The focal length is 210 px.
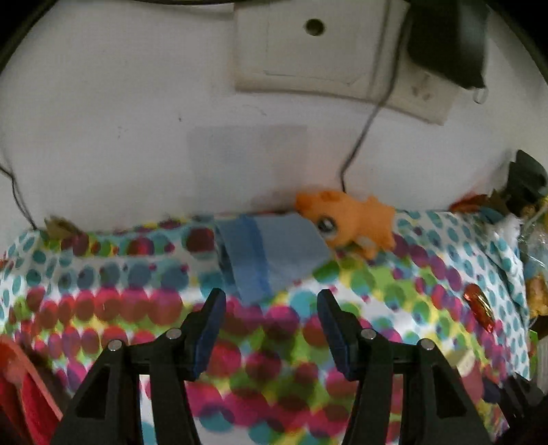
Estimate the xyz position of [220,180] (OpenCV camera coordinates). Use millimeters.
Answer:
(-40, -44, 159)

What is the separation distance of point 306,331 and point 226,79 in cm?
17.2

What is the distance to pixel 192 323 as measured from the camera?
0.077 meters

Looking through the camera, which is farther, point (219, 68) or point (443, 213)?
point (443, 213)

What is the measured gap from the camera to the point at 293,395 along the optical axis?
11.2 centimetres

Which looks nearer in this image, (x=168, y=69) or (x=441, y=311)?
(x=168, y=69)

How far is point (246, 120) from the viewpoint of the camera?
0.120 m

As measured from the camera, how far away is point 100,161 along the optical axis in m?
0.117

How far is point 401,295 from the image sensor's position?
15.6cm

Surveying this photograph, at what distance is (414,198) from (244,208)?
0.194m

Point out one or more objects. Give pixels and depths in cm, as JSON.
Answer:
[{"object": "orange toy", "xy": [356, 219], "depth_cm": 14.4}, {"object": "blurred blue pouch", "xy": [271, 249], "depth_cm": 12.4}]

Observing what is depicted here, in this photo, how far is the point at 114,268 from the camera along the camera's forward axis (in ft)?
0.502

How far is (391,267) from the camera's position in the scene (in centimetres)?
17.2

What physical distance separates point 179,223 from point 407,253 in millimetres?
227

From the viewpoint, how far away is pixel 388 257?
177 mm

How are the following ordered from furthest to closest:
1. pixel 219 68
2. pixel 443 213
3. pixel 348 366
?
pixel 443 213 > pixel 219 68 > pixel 348 366

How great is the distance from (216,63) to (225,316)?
0.164 m

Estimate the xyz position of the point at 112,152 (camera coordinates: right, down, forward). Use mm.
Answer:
(-118, -62, 115)
